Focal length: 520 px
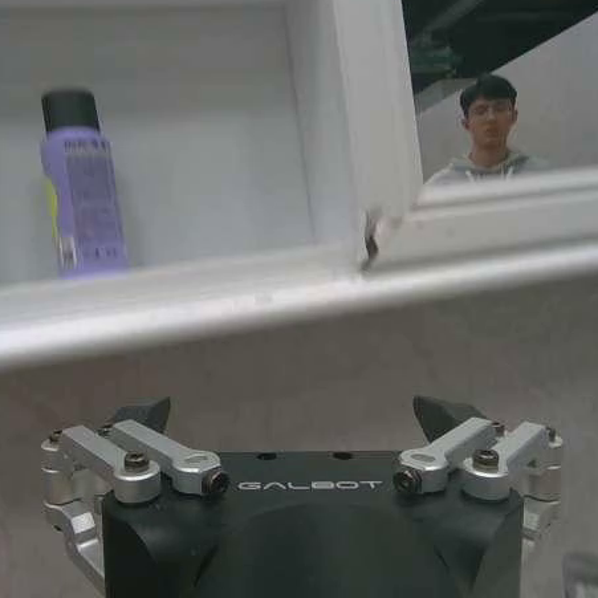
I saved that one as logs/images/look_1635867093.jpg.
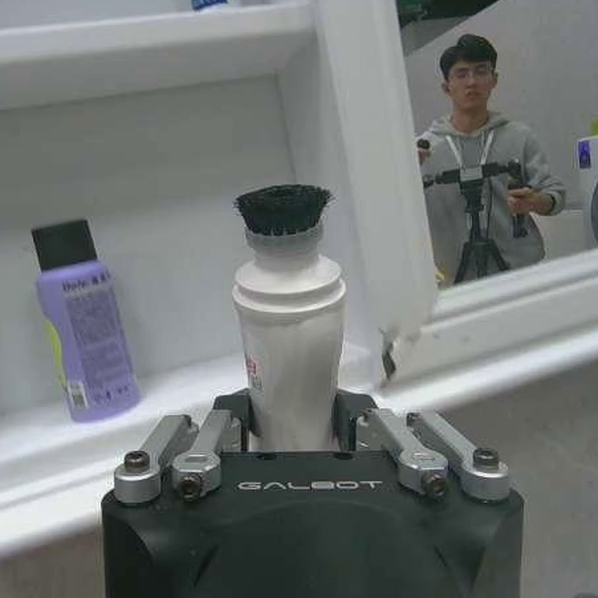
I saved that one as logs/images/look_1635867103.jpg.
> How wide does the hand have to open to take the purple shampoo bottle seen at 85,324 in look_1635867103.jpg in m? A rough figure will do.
Looks like 0.04 metres.
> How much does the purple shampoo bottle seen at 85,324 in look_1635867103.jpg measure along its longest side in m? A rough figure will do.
Estimated 0.12 metres.
